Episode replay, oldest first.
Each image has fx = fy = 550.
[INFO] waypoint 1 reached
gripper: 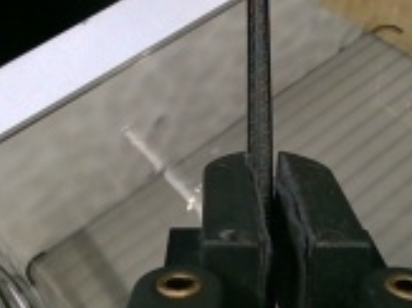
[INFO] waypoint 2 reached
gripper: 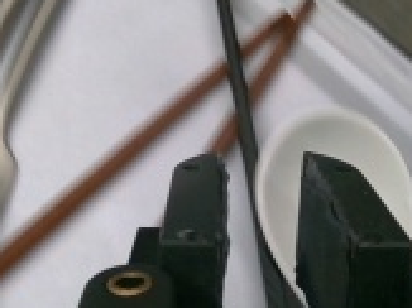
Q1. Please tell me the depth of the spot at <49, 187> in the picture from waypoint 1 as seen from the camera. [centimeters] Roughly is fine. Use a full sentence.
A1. The spot at <49, 187> in the picture from waypoint 1 sits 25cm from the camera.

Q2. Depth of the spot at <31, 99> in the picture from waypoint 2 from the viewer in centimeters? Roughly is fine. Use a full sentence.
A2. From the lens, the spot at <31, 99> in the picture from waypoint 2 is about 18cm away.

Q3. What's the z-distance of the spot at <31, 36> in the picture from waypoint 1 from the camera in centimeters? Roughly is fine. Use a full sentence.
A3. The distance between the camera and the spot at <31, 36> in the picture from waypoint 1 comes out to 54cm.

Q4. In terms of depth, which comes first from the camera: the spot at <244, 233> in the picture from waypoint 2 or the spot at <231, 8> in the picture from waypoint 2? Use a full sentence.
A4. Checking the spot at <244, 233> in the picture from waypoint 2 against the spot at <231, 8> in the picture from waypoint 2, the one with less depth is the spot at <244, 233> in the picture from waypoint 2.

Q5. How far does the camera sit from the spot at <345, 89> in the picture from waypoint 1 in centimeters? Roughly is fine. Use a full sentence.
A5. The z-distance from the camera to the spot at <345, 89> in the picture from waypoint 1 is 31cm.

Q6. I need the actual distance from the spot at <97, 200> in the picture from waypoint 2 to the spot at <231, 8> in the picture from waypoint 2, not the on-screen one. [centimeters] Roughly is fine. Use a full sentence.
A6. distance from the spot at <97, 200> in the picture from waypoint 2 to the spot at <231, 8> in the picture from waypoint 2 is roughly 8cm

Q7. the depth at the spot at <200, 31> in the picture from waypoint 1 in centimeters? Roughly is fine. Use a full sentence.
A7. The spot at <200, 31> in the picture from waypoint 1 sits 25cm from the camera.

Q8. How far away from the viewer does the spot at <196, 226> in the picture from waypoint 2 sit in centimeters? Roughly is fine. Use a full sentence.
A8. The distance between the lens and the spot at <196, 226> in the picture from waypoint 2 is 8cm.

